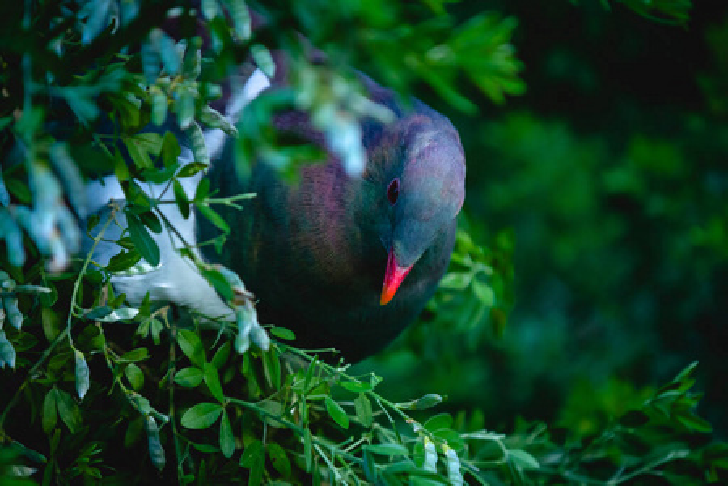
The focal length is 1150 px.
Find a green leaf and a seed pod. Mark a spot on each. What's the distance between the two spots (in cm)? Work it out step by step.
Green leaf: at (143, 240), depth: about 34.1 cm
Seed pod: at (154, 443), depth: about 35.5 cm
Difference across the image: about 6.3 cm
Depth difference = 35.5 - 34.1 = 1.4 cm
Distance = sqrt(difference across the image^2 + depth difference^2) = sqrt(6.3^2 + 1.4^2) = 6.5 cm
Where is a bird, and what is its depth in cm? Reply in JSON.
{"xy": [322, 225], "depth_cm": 45.3}
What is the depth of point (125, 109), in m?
0.336
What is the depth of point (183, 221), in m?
0.473
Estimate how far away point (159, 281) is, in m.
0.446
